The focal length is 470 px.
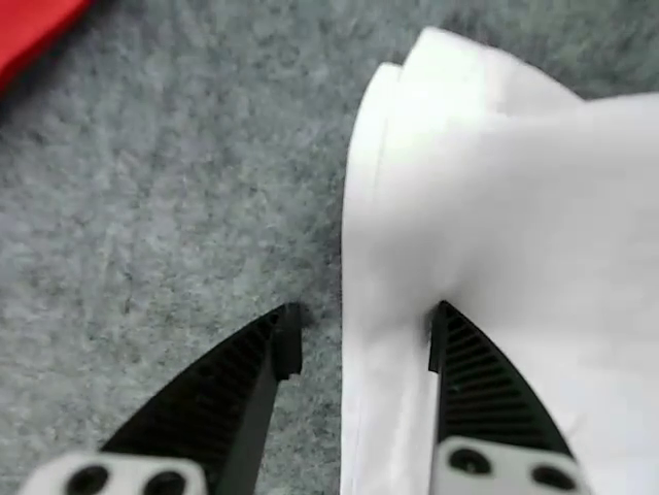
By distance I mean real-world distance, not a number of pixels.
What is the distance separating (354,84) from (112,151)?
5.6 centimetres

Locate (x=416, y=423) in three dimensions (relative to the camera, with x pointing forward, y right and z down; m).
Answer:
(0.133, 0.028, 0.051)

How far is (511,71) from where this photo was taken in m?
0.096

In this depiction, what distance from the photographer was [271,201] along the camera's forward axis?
0.111 meters

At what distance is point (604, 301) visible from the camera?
0.386 feet

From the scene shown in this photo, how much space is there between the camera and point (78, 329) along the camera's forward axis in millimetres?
128

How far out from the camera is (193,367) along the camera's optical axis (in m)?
0.100

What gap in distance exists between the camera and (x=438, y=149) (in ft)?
0.331

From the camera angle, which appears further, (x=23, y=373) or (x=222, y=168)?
(x=23, y=373)

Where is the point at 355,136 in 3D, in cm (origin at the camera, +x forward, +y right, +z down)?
(10.2, 0.9, -2.3)

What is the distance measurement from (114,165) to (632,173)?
0.114 m

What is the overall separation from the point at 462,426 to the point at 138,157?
87 millimetres

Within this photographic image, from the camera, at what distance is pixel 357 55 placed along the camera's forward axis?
9.6 centimetres

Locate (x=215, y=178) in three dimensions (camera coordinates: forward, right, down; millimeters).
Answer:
(109, -23, -15)

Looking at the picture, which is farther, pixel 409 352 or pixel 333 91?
pixel 409 352

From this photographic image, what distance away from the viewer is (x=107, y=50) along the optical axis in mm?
96

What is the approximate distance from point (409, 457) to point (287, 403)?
0.039 metres

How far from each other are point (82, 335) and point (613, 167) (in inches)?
5.43

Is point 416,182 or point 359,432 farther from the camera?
point 359,432

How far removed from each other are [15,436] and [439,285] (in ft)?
0.454

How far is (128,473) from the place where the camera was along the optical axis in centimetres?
7.2
